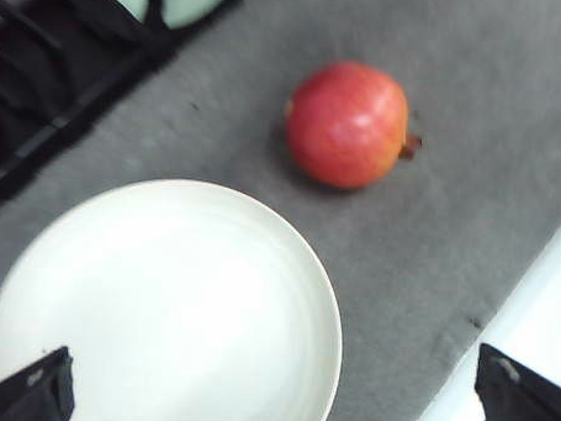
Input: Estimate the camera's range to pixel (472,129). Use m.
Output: Close to 0.431 m.
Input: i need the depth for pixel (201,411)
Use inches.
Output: It's roughly 12.8 in from the lens.
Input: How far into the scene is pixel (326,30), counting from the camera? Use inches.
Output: Estimated at 18.6 in.
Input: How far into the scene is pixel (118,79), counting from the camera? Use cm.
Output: It's roughly 41.5 cm from the lens.
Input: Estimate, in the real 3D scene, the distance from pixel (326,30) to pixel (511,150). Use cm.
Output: ~17.7 cm
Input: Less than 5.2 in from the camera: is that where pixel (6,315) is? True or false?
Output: false
